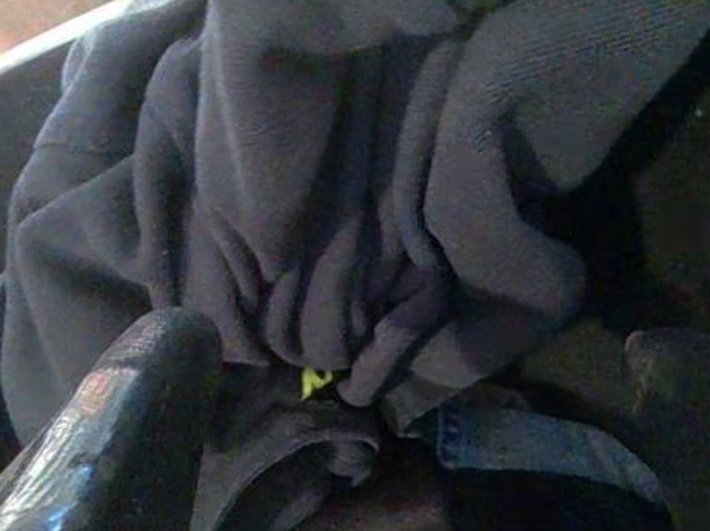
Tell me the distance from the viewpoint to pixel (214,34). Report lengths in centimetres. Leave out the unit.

10.2

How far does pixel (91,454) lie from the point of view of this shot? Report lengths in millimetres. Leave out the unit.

63

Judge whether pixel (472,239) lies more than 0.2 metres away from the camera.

no

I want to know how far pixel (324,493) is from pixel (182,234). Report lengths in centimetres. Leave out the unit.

9.7

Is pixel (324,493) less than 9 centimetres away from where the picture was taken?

no

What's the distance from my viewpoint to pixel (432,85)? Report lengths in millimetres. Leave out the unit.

111

